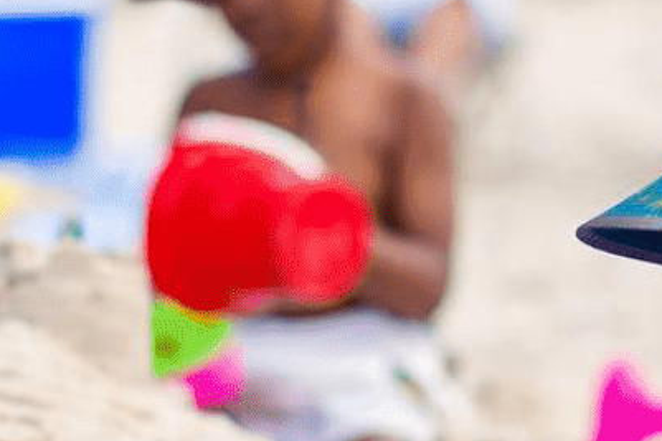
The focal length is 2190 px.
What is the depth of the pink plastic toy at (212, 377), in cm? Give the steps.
Edge pixels: (191, 399), (243, 366)
Physical span ≈ 8.7 cm
Span in pixels = √((243 - 191)² + (399 - 366)²) = 62 px
Distance = focal length × physical span / span in pixels = 2190 × 8.7 / 62 = 307.3 cm
